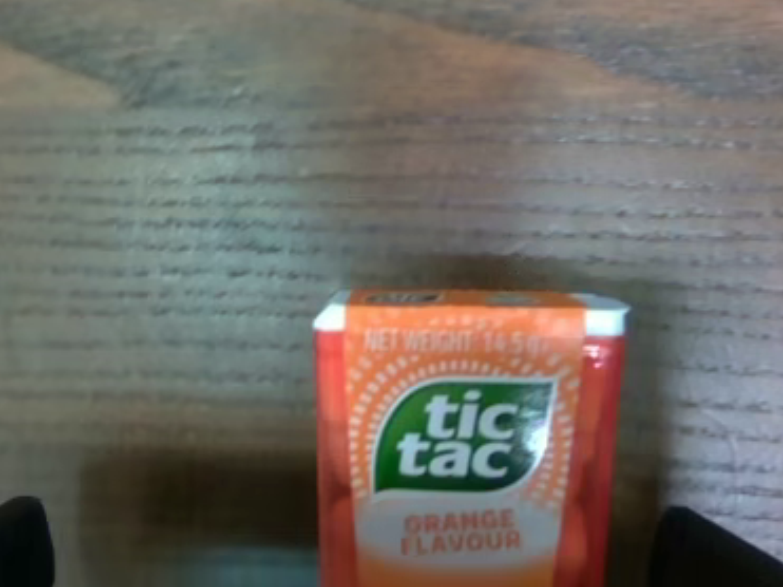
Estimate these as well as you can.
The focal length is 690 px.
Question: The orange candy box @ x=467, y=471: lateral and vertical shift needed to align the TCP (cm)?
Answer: 1.6 right and 2.2 up

